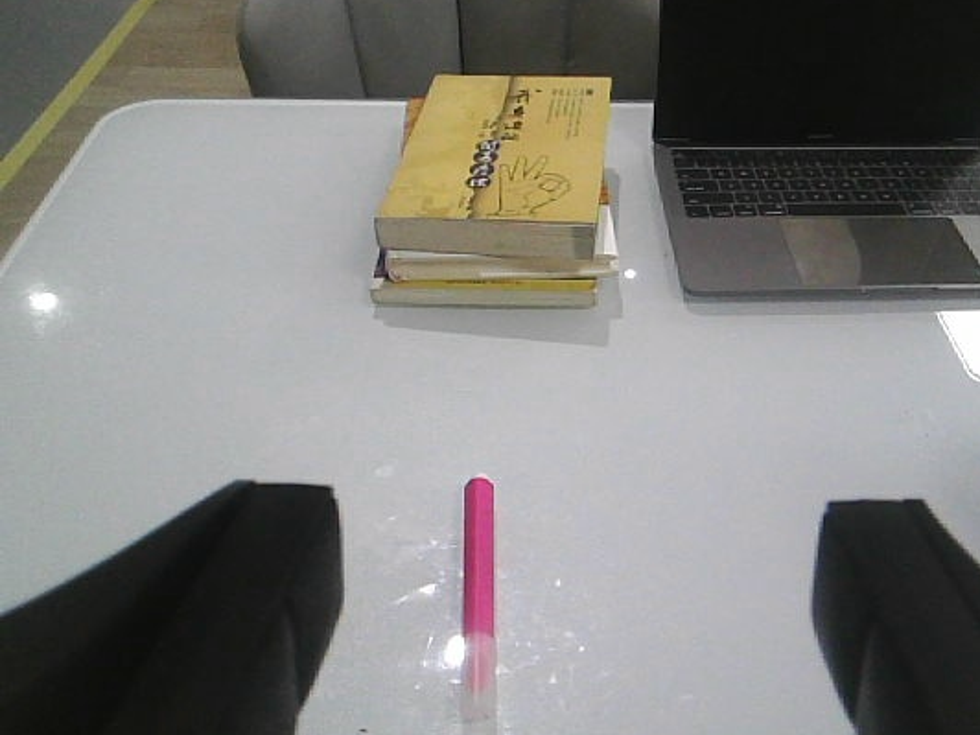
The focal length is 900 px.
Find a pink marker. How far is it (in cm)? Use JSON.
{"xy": [481, 492], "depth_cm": 48.0}
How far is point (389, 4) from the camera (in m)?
1.033
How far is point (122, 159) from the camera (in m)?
0.739
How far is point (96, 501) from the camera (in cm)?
48.5
